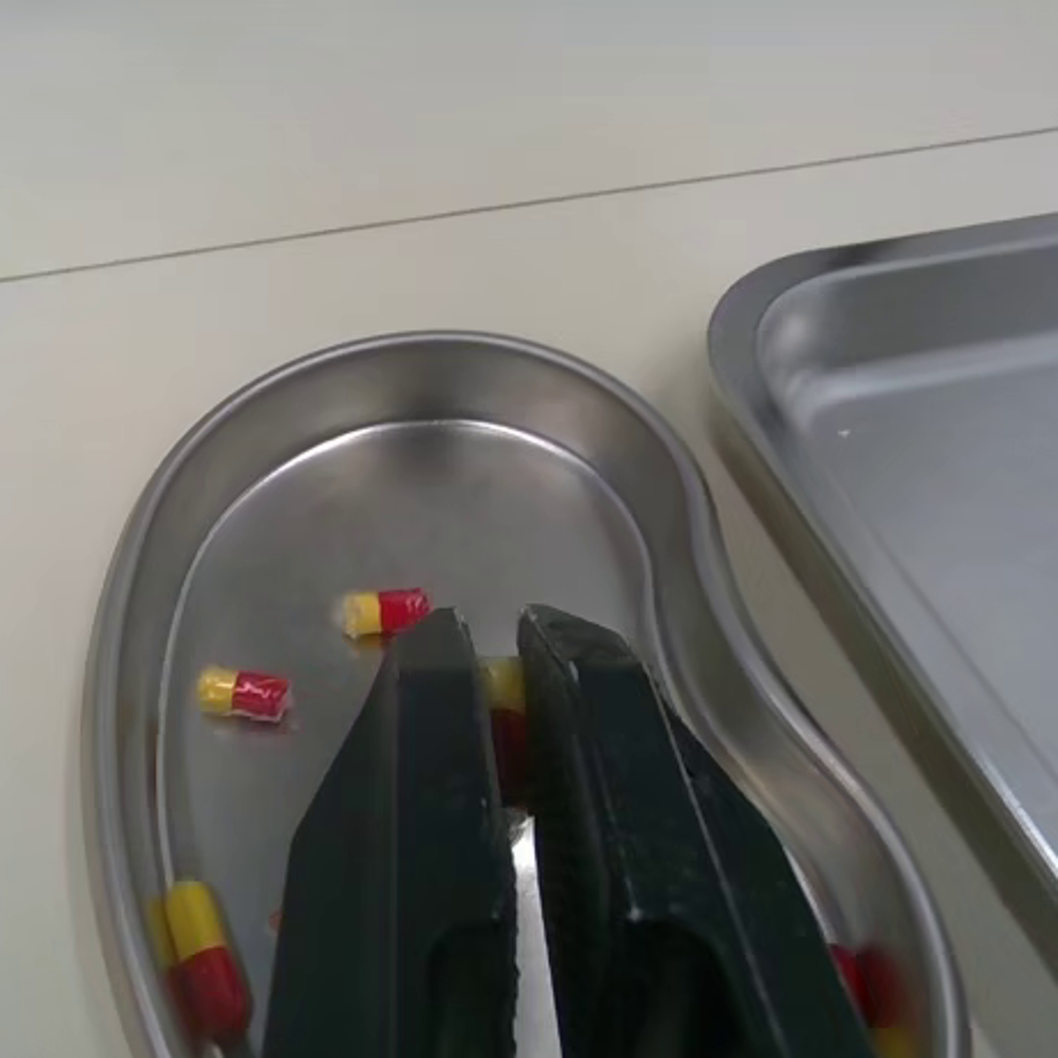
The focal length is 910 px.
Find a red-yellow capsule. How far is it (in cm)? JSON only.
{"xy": [209, 985], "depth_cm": 12.9}
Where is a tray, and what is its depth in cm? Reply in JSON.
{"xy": [485, 471], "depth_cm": 19.7}
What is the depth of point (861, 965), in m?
0.13
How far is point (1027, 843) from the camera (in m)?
0.13
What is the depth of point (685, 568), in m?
0.17
